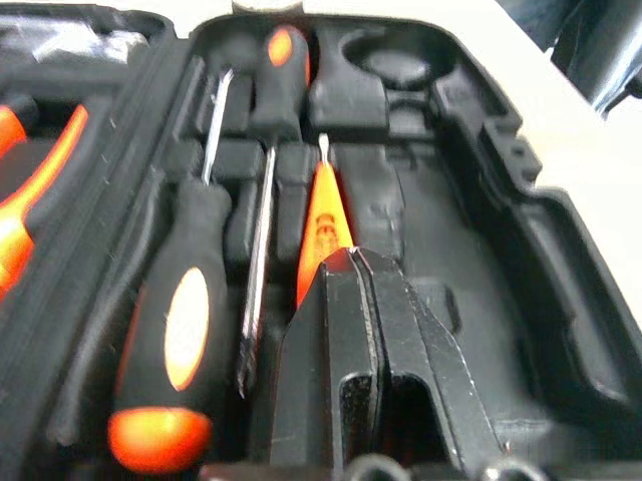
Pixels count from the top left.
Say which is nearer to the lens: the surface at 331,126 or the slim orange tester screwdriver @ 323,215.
That would be the slim orange tester screwdriver @ 323,215.
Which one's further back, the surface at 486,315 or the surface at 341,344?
The surface at 486,315, I'd say.
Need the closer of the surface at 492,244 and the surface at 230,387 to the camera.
Should be the surface at 230,387.
